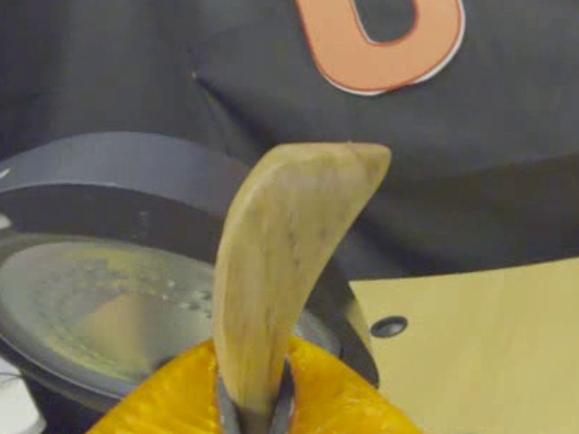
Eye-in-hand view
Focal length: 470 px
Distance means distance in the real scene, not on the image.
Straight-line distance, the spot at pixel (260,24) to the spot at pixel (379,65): 0.286 meters.
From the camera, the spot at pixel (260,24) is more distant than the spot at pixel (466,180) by 0.138 meters.
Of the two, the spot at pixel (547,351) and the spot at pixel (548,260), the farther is the spot at pixel (548,260).
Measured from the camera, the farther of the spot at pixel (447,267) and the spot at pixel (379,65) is the spot at pixel (447,267).
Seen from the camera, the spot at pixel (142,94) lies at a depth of 0.977 meters.
